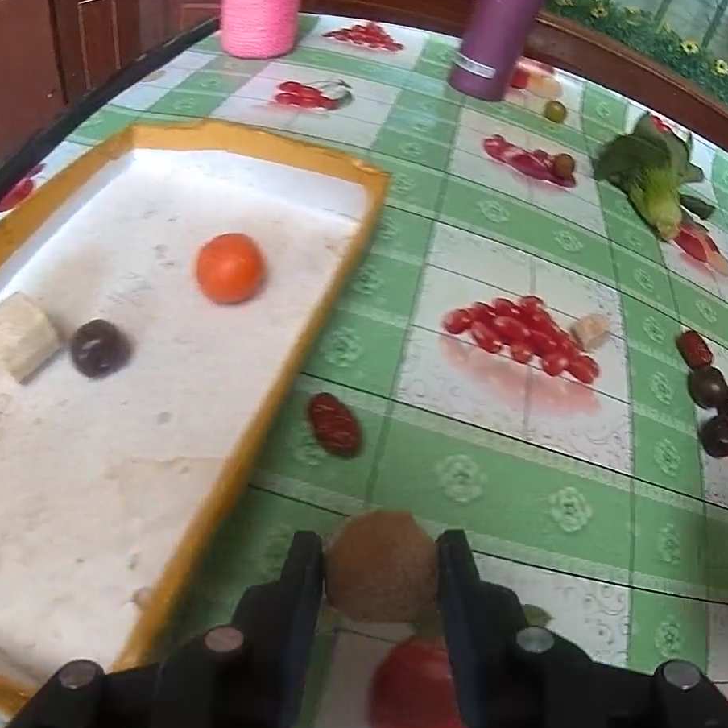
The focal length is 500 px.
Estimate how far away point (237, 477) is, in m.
0.152
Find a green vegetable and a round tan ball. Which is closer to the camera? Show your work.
Green vegetable: pixel (649, 163), depth: about 34.3 cm
Round tan ball: pixel (381, 562), depth: about 10.9 cm
Compare the depths: 10.9 < 34.3
Closer: round tan ball
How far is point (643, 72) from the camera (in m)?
0.872
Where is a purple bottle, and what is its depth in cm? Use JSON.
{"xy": [484, 68], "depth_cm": 38.7}
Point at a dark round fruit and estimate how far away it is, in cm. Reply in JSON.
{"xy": [99, 348], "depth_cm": 19.2}
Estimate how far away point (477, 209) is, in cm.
31.3
